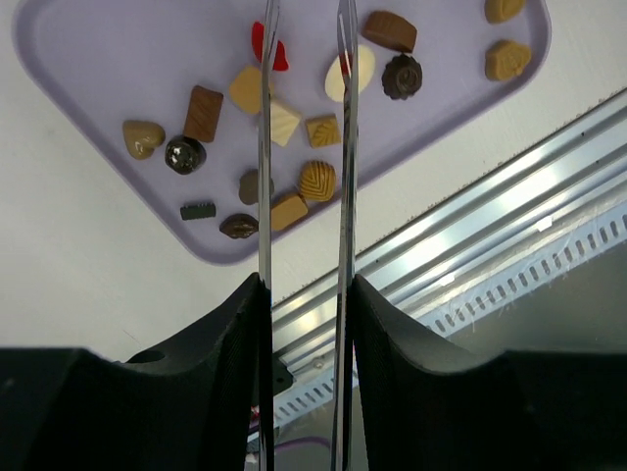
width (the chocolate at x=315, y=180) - 2.8cm.
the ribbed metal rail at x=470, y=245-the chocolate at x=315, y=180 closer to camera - The chocolate.
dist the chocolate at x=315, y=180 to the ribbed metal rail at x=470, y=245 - 15.5cm.
